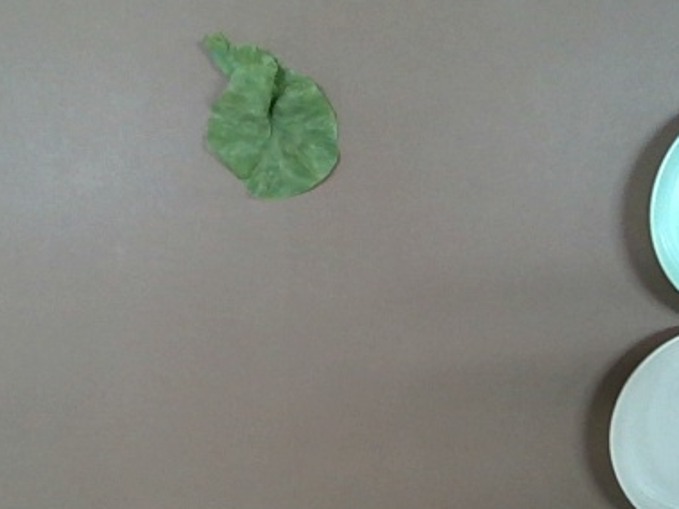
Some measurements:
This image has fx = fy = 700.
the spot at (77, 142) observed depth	60 cm.
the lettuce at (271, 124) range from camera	60 cm.
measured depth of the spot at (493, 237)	62 cm.
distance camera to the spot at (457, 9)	60 cm.
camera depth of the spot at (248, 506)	63 cm.
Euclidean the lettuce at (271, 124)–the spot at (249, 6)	10 cm.
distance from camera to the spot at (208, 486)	62 cm.
